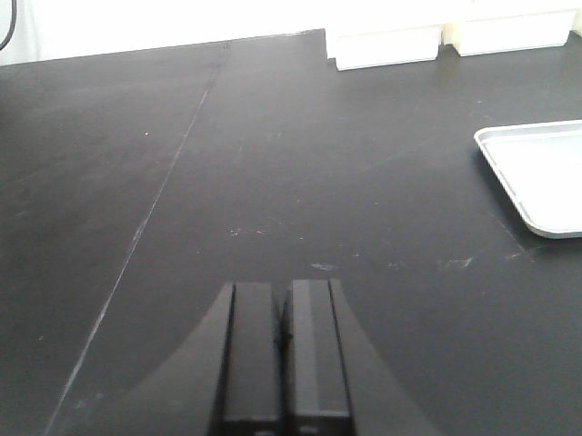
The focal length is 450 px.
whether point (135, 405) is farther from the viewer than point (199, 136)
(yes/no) No
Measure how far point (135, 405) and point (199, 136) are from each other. Approximately 44.4 cm
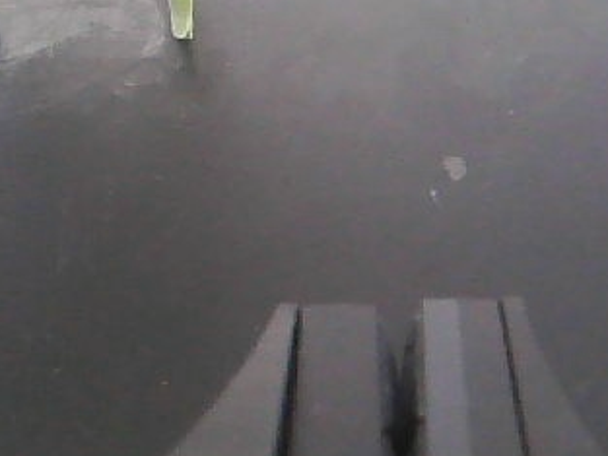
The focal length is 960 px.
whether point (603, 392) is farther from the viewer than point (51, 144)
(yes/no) No
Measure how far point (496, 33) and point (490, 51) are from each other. Approximately 1.4 cm
